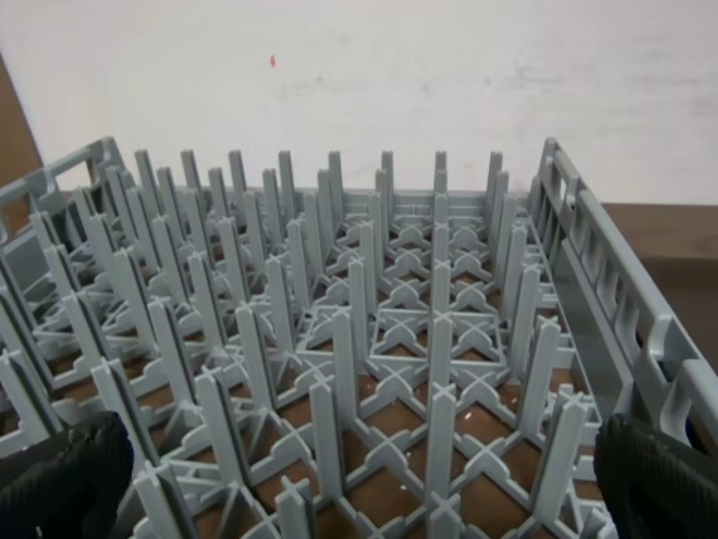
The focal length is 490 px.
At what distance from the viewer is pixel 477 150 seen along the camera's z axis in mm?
575

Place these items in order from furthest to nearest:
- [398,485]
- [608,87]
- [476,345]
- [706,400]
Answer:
[608,87] → [476,345] → [398,485] → [706,400]

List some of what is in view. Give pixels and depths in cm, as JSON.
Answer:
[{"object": "plain whitish wall", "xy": [473, 74], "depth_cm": 53.6}]

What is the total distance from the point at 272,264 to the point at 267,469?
0.125 m

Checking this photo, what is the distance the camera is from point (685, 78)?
50.9cm

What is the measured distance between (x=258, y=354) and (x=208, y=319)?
3.28 inches

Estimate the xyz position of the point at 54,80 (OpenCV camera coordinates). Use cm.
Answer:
(-38.1, -23.7, 60.1)

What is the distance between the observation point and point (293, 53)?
0.549 meters

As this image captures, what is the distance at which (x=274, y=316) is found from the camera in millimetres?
336

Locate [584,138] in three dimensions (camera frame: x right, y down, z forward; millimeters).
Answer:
(256, -149, 553)

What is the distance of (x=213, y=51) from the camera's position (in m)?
0.559

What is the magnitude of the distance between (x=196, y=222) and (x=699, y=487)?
1.479 ft

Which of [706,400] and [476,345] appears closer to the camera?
[706,400]

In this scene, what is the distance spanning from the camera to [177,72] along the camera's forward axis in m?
0.576

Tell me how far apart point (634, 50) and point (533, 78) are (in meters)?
0.103

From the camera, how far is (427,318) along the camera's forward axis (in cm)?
37.6

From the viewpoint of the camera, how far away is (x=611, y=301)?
0.978 feet

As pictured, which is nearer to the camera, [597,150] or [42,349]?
[42,349]
